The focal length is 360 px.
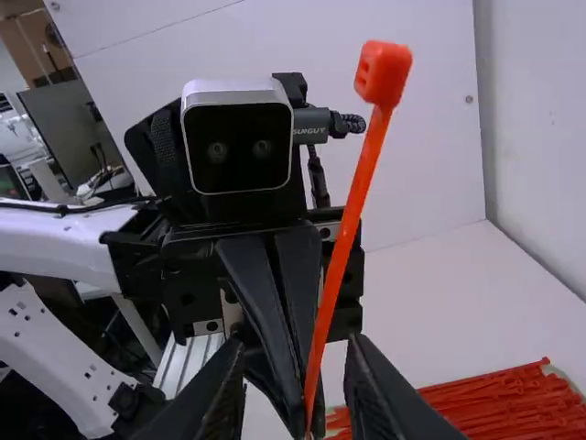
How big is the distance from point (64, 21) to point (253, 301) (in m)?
0.773

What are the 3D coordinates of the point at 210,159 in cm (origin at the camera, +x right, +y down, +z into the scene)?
(-3.4, -2.7, 14.7)

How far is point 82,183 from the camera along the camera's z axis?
1.595 m

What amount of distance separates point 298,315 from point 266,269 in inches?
0.98

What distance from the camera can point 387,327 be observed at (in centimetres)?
67.5

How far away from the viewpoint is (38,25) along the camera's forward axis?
2.065m

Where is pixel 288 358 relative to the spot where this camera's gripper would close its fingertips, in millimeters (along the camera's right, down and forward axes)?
(-2, 9, 21)

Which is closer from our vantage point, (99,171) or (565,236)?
(565,236)

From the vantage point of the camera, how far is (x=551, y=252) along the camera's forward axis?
2.288ft

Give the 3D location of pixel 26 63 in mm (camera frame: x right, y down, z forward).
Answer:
(-1622, -970, 2152)

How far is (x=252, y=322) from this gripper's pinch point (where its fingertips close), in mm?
41

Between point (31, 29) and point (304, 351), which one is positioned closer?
point (304, 351)

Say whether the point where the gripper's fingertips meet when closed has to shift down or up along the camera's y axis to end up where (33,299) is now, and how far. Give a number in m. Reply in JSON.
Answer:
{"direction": "down", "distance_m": 0.047}

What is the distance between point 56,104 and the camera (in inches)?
56.47

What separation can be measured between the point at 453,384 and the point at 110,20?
854 mm

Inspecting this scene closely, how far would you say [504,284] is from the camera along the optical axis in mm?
688

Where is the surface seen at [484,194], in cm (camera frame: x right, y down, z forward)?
(45.8, -7.1, 85.8)

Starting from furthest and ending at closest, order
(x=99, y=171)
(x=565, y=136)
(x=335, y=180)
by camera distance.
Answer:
1. (x=99, y=171)
2. (x=335, y=180)
3. (x=565, y=136)

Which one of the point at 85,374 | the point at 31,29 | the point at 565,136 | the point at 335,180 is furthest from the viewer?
the point at 31,29

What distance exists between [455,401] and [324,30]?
670 mm

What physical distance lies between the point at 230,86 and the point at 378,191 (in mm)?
730

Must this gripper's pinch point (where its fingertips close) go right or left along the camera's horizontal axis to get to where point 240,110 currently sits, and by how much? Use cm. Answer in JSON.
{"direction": "left", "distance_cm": 2.1}

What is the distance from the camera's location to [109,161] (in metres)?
1.774

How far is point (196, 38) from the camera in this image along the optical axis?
67.7cm

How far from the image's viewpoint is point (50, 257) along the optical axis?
11.16 inches

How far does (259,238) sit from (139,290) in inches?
6.03

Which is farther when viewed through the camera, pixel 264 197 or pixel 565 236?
pixel 565 236
